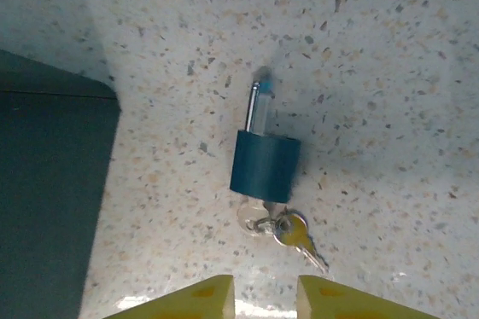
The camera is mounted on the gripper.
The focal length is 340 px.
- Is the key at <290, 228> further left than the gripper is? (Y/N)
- N
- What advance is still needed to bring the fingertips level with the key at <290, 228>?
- The key at <290, 228> is 44 mm ahead.
